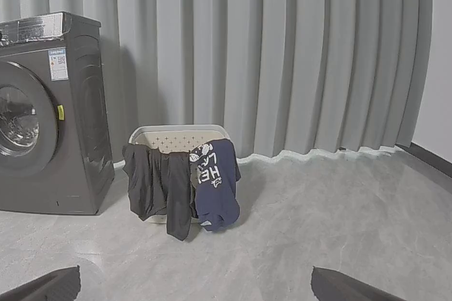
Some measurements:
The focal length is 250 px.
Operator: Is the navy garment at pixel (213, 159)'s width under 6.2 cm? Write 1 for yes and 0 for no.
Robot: 0
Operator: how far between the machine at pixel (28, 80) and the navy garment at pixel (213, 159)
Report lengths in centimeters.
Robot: 71
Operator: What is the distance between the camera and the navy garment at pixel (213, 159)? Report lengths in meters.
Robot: 0.85
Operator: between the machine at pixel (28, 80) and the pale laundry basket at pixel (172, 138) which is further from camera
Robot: pale laundry basket
